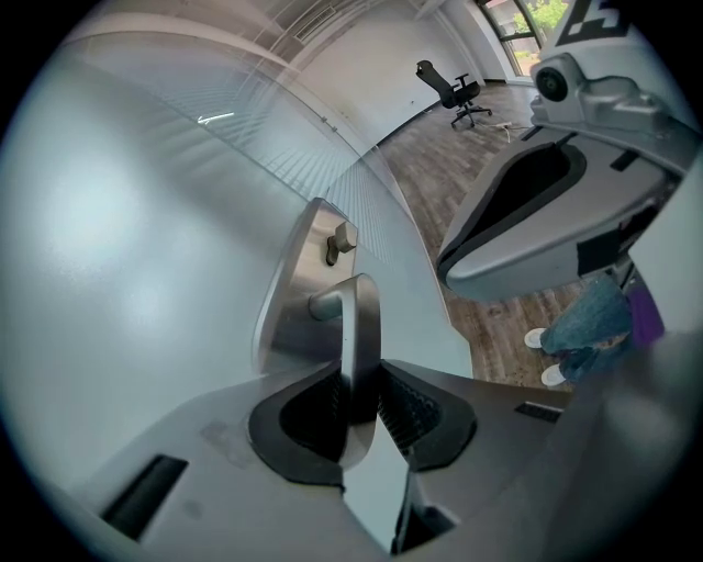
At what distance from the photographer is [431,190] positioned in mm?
1498

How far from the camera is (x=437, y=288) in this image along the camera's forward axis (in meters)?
0.978

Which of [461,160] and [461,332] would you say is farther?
[461,160]

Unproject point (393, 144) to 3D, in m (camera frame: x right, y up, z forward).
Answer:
(0.782, 2.677, 2.687)

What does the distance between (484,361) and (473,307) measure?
30.2 cm

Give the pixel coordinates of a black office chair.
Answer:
(456,89)

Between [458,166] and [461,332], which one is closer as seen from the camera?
[461,332]

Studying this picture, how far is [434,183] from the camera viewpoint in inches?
59.17

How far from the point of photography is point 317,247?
0.146m

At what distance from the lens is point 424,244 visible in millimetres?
1293

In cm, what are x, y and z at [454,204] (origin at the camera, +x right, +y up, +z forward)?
(86.2, 64.8, 123.1)

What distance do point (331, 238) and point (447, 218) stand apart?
1417mm

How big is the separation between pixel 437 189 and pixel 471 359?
1535 mm

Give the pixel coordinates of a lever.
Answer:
(357, 330)

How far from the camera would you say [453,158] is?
145.4 cm

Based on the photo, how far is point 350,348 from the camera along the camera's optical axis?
3.43 inches

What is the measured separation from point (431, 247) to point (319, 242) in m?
1.281

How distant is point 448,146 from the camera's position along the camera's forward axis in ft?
5.183
